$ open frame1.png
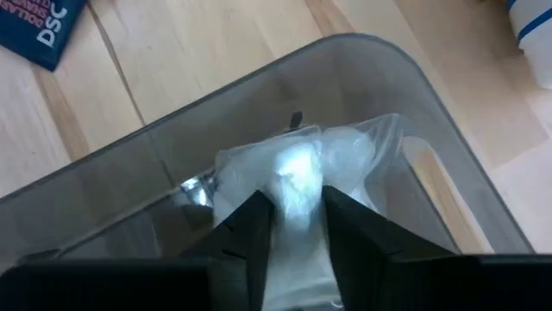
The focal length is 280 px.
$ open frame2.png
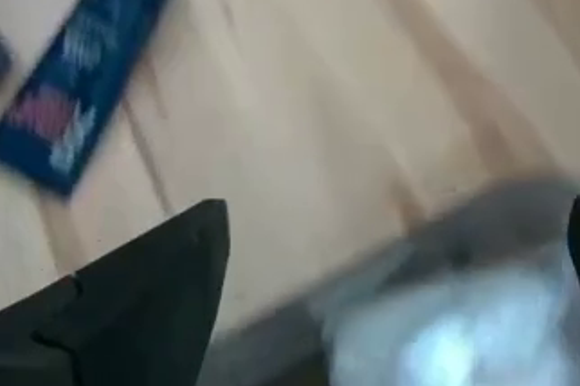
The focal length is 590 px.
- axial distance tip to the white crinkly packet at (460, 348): 2.8 cm
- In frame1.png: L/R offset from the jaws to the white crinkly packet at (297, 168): 0.3 cm left
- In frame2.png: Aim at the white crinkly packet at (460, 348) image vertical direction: down
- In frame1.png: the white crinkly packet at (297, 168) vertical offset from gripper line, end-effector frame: 1.8 cm up
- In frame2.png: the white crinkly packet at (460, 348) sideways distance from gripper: 1.7 cm right
